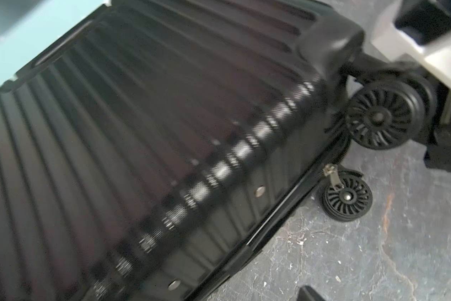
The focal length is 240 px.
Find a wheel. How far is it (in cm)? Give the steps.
Position in the image: (386, 107)
Opposite edges: (371, 83), (399, 145)
Size in pixels = √((399 - 371)² + (145 - 83)²) = 68 px
True size ≈ 5.0 cm
Depth = focal length × true size / size in pixels = 240 × 5.0 / 68 = 17.6 cm
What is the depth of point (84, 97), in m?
0.236
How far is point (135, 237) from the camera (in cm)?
15.3
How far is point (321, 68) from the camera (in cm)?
18.0
